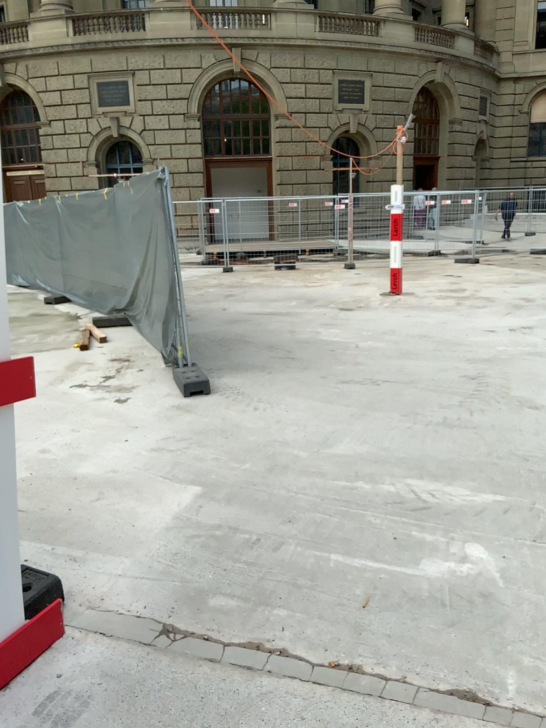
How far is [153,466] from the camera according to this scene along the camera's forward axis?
3971 mm

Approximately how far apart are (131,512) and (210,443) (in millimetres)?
1047

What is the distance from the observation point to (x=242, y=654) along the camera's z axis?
7.37ft

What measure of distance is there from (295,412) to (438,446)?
121cm

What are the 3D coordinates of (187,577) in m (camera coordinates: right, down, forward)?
(-0.40, 0.99, 2.77)

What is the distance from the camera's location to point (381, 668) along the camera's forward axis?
2.18 meters

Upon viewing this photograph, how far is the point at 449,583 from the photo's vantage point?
2.68 metres

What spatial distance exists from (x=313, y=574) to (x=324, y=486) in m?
0.91

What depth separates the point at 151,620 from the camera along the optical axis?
2459mm

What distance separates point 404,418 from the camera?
15.7 feet

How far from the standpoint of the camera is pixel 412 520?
10.6ft

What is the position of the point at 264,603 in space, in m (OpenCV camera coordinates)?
(-0.04, 1.02, 2.57)

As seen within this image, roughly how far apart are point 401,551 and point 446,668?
2.53 ft

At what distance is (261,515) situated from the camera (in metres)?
3.32

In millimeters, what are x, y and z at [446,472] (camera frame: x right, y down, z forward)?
(1083, 692, 3801)

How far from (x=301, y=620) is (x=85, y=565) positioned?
3.59 feet

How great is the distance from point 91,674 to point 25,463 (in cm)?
219

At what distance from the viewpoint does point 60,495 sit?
11.8 feet
